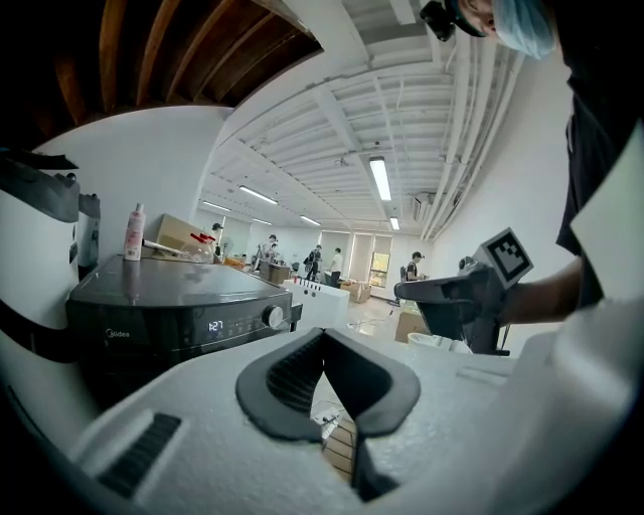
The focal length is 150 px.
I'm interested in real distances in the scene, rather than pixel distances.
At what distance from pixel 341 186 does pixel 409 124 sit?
202.4 cm

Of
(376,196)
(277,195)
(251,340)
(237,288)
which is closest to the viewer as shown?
(251,340)

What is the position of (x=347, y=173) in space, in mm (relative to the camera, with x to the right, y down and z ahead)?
(462, -1544, 2644)

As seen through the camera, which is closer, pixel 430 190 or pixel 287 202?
pixel 430 190

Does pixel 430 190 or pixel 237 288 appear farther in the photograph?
pixel 430 190

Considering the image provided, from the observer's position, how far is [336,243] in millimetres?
4997

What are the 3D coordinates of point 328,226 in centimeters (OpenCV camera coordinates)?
(18.7, -97.8, 511.8)

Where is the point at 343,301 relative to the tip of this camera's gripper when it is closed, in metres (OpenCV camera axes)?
(0.425, 0.912, 3.004)

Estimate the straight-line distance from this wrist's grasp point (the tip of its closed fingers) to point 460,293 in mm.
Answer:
163

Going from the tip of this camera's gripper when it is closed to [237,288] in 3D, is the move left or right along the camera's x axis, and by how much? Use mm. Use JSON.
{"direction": "left", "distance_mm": 274}

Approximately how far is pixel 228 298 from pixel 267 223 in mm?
5540

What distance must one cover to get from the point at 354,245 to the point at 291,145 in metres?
3.57

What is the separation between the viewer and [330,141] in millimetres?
1883

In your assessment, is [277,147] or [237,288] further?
[277,147]

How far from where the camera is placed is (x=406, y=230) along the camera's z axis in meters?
4.58

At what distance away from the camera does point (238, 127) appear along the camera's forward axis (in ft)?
4.60

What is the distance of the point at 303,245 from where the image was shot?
5.17 metres

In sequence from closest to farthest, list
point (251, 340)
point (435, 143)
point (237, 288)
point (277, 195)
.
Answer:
point (251, 340), point (237, 288), point (435, 143), point (277, 195)

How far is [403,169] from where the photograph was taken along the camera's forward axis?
2122 millimetres

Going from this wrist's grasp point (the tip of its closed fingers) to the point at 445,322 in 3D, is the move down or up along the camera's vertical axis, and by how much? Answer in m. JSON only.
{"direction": "down", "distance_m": 0.042}

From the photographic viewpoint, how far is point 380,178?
2010 mm

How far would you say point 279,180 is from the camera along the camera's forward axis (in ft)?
10.84

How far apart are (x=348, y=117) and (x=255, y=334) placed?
2148 millimetres

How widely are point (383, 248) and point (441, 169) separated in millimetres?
3151

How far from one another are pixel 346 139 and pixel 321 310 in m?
2.90

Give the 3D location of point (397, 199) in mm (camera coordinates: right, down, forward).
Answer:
(1725, -1290, 3194)

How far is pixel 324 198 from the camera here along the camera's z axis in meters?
4.05
